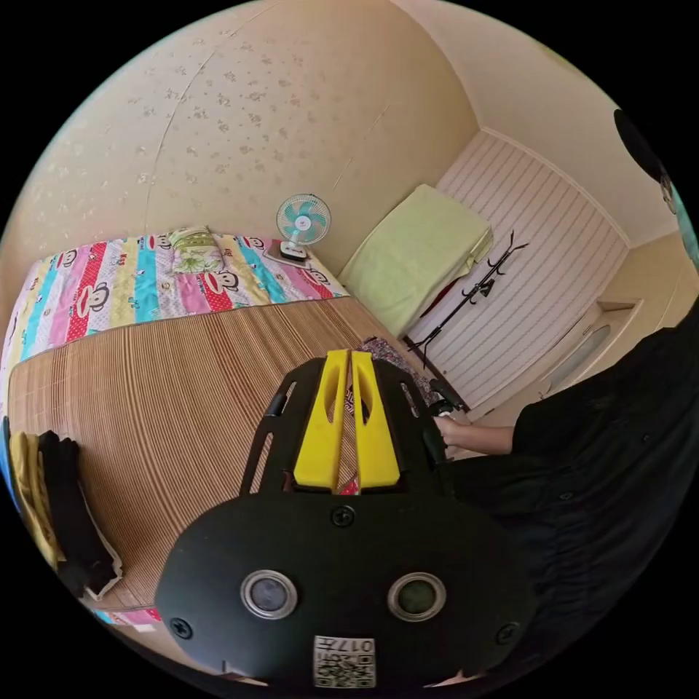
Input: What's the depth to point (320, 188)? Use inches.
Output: 52.5in
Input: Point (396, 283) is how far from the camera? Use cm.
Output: 206.2cm
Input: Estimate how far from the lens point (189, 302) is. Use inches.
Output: 27.9in
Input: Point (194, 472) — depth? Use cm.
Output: 38.9cm
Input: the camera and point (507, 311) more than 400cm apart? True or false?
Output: False
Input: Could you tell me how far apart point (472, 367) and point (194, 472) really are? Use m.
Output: 2.494m
